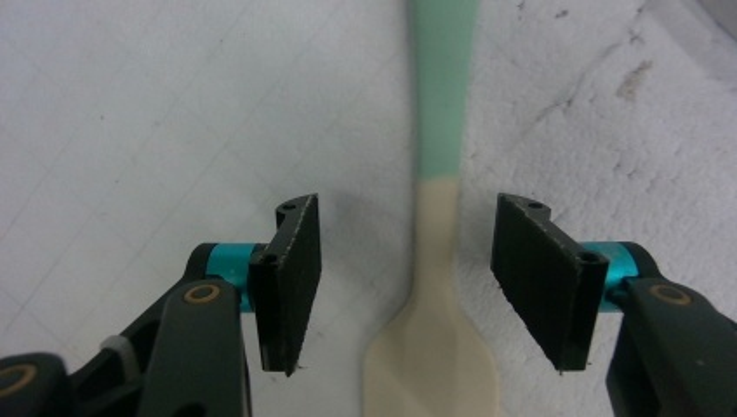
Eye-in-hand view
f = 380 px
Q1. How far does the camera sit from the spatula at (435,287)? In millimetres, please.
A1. 110 mm.

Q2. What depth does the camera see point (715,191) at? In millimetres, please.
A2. 98 mm.

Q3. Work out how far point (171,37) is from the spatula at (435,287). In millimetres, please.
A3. 106 mm.

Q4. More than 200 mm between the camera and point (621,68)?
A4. No.

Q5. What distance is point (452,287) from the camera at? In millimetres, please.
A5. 110 mm.

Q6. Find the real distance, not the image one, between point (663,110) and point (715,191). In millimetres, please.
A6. 26 mm.

